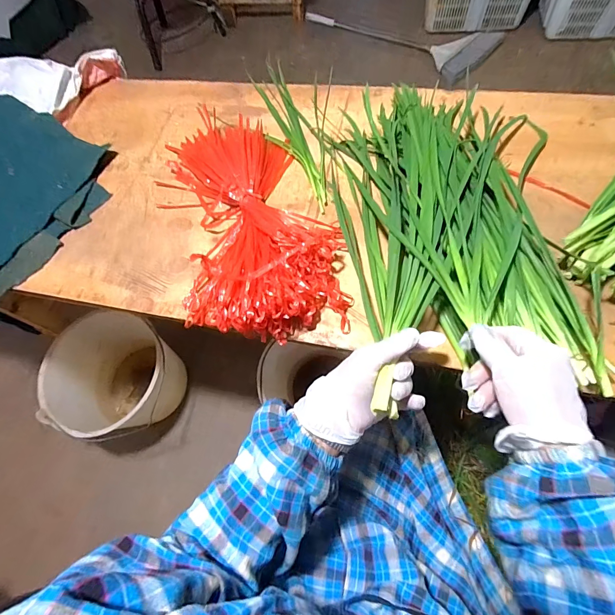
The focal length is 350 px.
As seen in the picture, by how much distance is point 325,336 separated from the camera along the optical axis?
437mm

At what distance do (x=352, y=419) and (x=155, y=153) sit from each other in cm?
54.7

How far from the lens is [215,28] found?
1671mm

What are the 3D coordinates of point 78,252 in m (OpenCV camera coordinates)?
(-0.351, -0.085, 0.540)

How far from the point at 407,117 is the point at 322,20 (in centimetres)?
151.8

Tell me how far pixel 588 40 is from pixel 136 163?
1.744m

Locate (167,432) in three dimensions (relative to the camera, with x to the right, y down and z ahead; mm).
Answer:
(-398, 357, 1004)

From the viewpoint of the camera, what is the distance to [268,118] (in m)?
0.592

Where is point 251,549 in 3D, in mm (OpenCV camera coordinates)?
(-48, 207, 301)

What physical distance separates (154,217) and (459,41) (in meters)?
1.527

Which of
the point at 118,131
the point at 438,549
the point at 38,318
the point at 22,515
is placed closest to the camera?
the point at 438,549

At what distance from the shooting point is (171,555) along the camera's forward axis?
277mm

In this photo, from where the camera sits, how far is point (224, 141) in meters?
0.531

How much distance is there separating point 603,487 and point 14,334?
1451mm

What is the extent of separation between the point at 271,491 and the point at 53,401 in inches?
32.30

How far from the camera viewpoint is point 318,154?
544 millimetres

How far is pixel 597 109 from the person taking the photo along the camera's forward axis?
20.27 inches

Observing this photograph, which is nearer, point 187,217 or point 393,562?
point 393,562

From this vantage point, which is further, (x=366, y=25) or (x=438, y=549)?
(x=366, y=25)

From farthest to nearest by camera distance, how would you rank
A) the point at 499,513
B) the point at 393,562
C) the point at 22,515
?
the point at 22,515 > the point at 393,562 > the point at 499,513

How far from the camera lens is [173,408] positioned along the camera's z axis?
1001mm

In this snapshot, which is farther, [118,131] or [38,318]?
[38,318]

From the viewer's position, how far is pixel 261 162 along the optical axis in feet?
1.745
